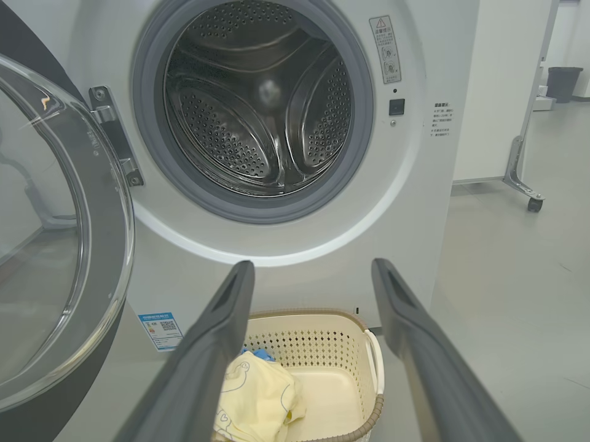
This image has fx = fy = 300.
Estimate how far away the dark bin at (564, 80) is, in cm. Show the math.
Physical span ≈ 28.5 cm
Endpoints: (563, 102), (565, 66)
Span in pixels = √((565 − 563)² + (102 − 66)²) = 36 px
Depth = focal length × physical span ÷ span in pixels = 300 × 28.5 ÷ 36 = 237.5 cm
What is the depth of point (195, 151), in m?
0.47
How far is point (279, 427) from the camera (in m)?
0.42
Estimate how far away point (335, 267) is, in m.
0.54
